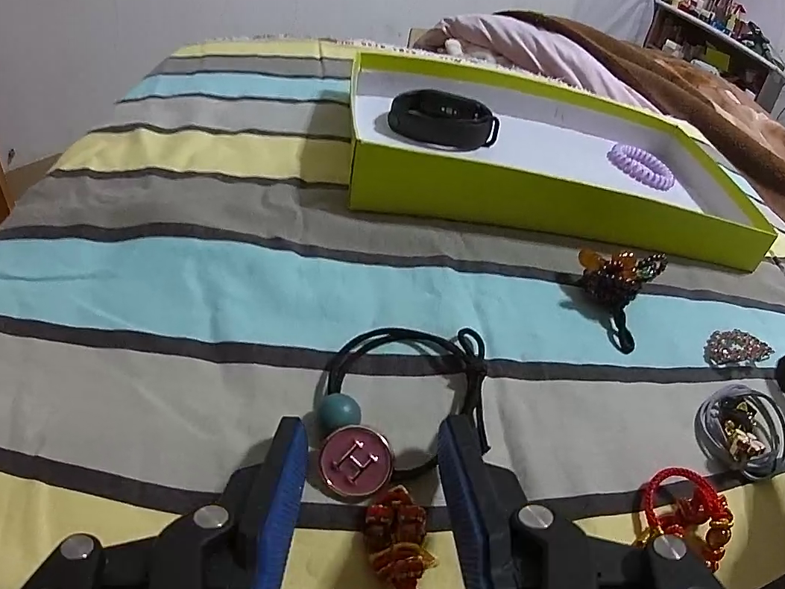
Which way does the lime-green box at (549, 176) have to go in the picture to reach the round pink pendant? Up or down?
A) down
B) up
A) down
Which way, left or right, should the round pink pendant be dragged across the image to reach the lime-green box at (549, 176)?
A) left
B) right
B) right
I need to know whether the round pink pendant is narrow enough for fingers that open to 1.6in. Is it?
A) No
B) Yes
B) Yes
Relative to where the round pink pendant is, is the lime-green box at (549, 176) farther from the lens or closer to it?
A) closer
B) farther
B) farther
